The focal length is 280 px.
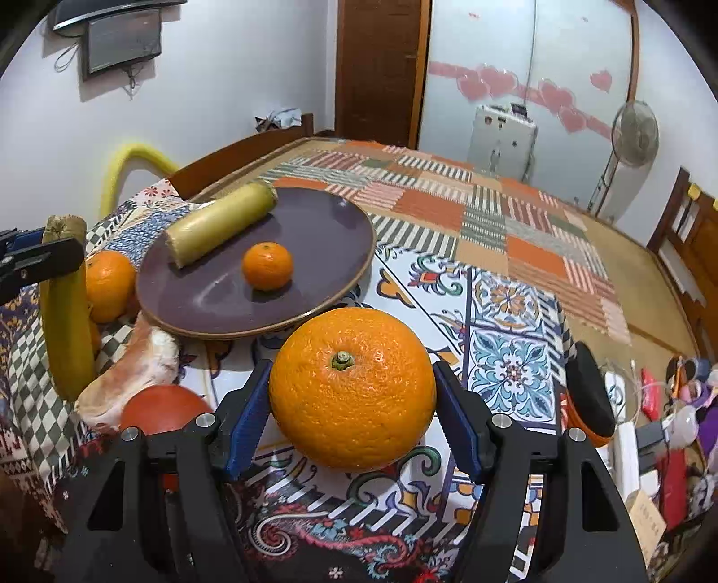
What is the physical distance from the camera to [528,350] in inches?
6.39

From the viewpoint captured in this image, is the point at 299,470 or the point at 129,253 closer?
the point at 299,470

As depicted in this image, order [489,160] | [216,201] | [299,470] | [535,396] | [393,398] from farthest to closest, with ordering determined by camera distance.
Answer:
1. [489,160]
2. [216,201]
3. [535,396]
4. [299,470]
5. [393,398]

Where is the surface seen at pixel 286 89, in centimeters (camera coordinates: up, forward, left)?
(164.6, 170.2, 50.7)

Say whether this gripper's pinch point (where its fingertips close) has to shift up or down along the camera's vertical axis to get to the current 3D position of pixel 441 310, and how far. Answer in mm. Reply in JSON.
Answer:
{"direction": "up", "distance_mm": 28}

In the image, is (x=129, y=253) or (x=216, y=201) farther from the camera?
(x=129, y=253)

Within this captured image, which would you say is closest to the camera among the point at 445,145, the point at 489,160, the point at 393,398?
the point at 393,398

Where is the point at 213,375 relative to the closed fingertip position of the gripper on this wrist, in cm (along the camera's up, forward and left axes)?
(-0.9, 1.5, 8.1)

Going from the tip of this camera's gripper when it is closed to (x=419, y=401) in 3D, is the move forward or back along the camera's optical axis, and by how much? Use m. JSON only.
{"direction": "back", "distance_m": 0.042}

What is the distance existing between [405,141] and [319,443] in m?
2.73

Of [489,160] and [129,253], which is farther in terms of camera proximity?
[489,160]

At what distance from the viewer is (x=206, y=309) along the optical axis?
0.17 m

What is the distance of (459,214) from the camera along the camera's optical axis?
0.68m

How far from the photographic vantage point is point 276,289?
0.594ft

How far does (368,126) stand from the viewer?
7.658 feet

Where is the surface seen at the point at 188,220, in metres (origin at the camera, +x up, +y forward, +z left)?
(0.062, 0.190, 0.130)

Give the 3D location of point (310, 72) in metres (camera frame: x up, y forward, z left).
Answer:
(1.992, 1.842, 0.353)

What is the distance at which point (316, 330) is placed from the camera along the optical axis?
0.10 meters

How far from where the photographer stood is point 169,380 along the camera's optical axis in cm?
12.3

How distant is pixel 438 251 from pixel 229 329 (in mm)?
498

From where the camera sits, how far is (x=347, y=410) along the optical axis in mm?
81

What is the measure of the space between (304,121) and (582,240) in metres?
1.29

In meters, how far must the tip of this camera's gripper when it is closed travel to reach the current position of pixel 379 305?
0.07

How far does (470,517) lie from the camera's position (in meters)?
0.09

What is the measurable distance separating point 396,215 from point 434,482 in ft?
2.05

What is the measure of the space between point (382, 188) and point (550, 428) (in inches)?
30.07

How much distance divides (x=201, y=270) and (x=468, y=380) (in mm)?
206
